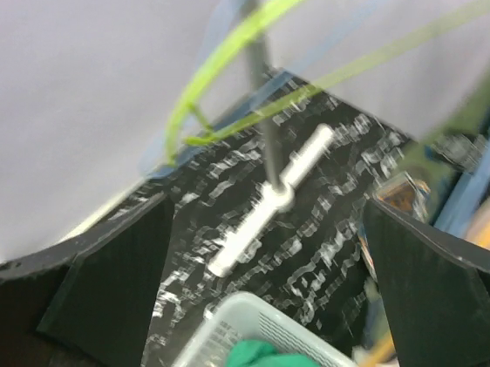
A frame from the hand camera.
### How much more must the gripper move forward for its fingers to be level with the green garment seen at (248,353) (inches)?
Approx. 0.8 inches

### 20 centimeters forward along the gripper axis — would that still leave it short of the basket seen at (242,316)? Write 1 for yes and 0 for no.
0

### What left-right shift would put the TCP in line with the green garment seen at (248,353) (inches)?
1.0 inches to the left

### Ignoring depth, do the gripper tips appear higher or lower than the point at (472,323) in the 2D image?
Higher

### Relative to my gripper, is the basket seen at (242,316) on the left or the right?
Left

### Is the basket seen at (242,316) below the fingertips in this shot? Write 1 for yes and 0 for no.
1

